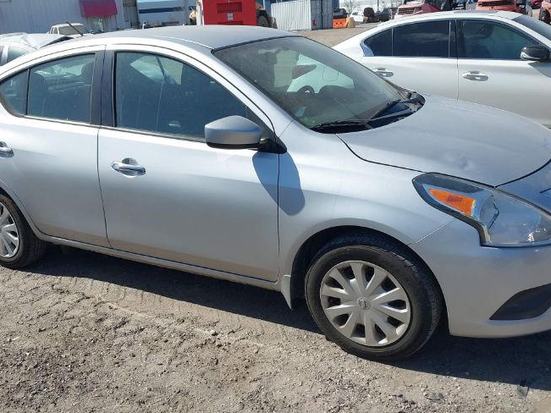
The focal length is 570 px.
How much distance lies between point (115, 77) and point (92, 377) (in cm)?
179

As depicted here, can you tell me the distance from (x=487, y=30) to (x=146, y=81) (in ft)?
15.2

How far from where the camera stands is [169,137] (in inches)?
130

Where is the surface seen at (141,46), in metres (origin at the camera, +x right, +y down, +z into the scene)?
(-0.82, -0.99, 3.48)

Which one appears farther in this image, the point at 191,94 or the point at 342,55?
the point at 342,55

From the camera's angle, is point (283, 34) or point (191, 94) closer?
point (191, 94)

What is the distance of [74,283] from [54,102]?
4.28ft

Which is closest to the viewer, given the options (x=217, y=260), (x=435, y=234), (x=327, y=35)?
(x=435, y=234)

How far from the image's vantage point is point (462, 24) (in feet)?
21.9

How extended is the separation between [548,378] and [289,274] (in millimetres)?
1359

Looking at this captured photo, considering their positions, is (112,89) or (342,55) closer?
(112,89)

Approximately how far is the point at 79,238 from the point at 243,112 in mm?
1527

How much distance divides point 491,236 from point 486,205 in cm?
14

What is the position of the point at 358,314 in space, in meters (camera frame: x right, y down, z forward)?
(0.42, 0.55, 2.97)

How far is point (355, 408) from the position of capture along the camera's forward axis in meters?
2.73

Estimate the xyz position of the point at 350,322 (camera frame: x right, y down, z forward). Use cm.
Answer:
(39, 60, 301)

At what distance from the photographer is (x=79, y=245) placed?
12.8ft

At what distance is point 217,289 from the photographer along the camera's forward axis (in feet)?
12.9

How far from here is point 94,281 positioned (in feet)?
13.6

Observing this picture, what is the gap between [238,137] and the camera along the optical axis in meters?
2.91

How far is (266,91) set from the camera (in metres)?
3.17

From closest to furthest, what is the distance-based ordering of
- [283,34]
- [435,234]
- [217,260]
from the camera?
[435,234]
[217,260]
[283,34]

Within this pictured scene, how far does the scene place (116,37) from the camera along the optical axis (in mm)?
3661
